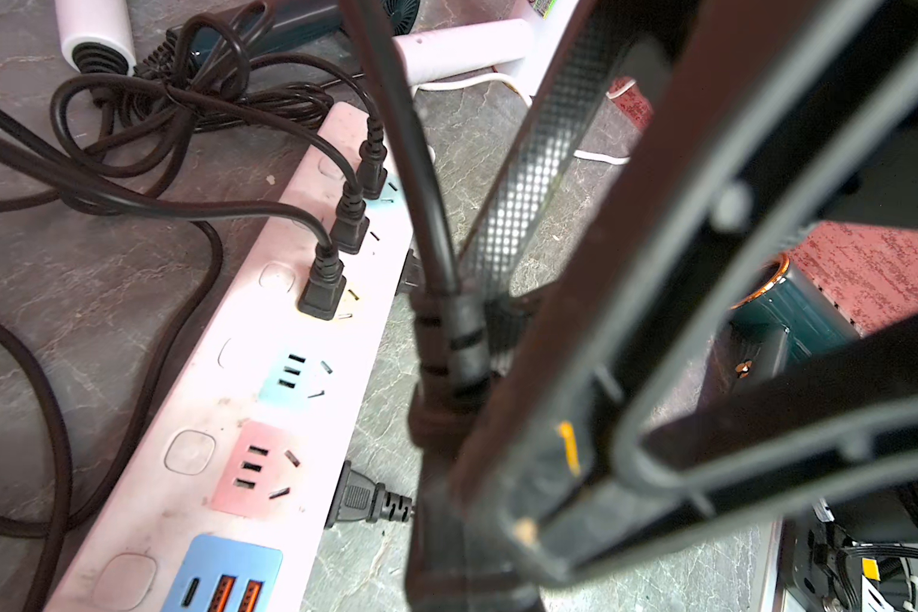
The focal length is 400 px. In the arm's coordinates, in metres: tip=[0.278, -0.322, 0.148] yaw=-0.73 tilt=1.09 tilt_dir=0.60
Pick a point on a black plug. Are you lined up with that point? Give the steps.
Black plug: at (323, 290)
Where the gripper would land if lowered vertically: (363, 548)
Offset right in the picture ≈ -0.045 m
Offset up in the picture ≈ 0.104 m
Picture right, in the arm's axes = (cos(yaw), sin(yaw)) = (cos(-0.73), sin(-0.73)) = (0.745, -0.667)
Picture up, in the arm's axes = (-sin(yaw), cos(yaw)) = (0.667, 0.745)
Move = offset right × picture right + offset up × picture up = -0.045 × (0.745, -0.667) + 0.104 × (0.667, 0.745) = (0.036, 0.107) m
Target = tip + move = (0.278, -0.322) + (0.036, 0.107) = (0.314, -0.215) m
Distance to move = √(0.036² + 0.107²) = 0.113 m
Lined up (within 0.02 m)? 0.113 ≥ 0.02, so no
